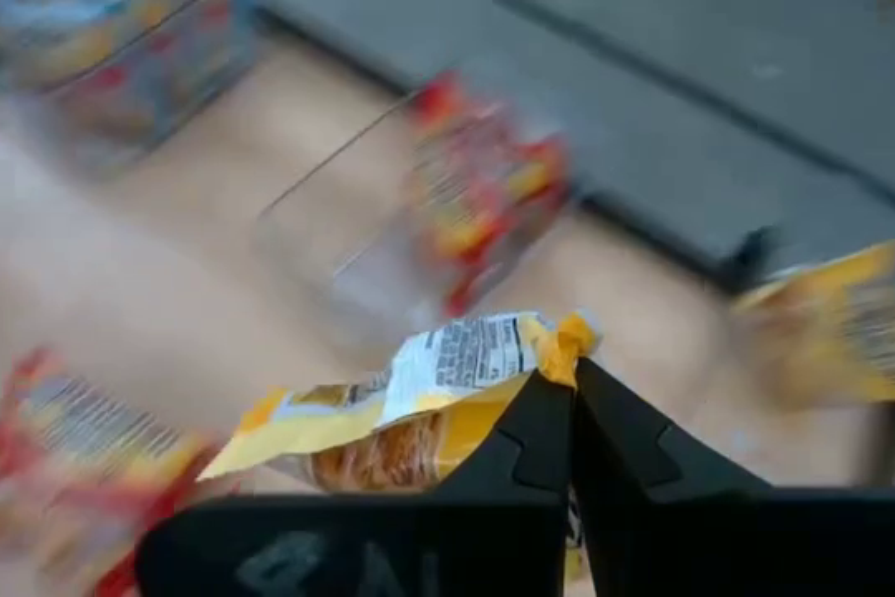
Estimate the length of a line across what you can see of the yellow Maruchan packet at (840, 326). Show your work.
True size ≈ 10.8 cm
Opposite edges: (815, 266), (873, 402)
Size in the image = √((873 − 815)² + (402 − 266)²) = 148 px
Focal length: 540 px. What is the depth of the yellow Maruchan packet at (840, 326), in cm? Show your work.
Distance = focal length × true size / size in the image = 540 × 10.8 / 148 = 39.4 cm
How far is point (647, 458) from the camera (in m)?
0.066
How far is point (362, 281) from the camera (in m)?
0.464
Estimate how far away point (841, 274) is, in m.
0.364
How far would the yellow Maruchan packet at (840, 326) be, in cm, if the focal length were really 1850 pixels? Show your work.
Distance = focal length × true size / size in the image = 1850 × 10.8 / 148 = 135.0 cm
